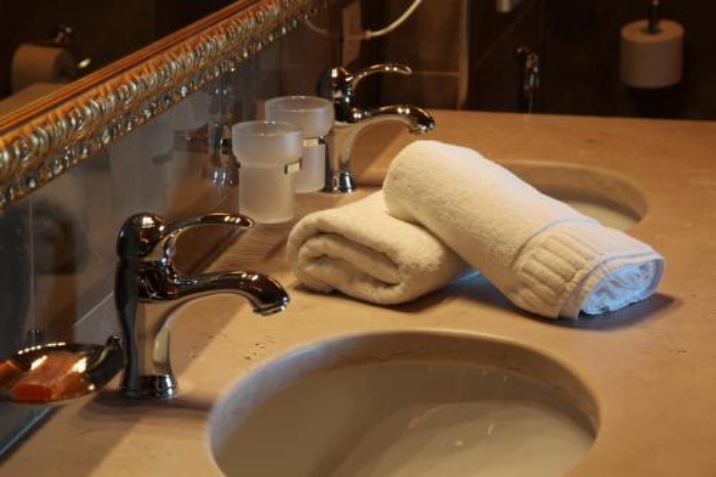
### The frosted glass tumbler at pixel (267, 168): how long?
0.10 m

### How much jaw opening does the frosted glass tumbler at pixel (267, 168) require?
0.06 m

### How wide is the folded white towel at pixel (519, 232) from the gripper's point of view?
0.09 m

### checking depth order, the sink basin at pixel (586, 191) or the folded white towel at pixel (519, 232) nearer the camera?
The folded white towel

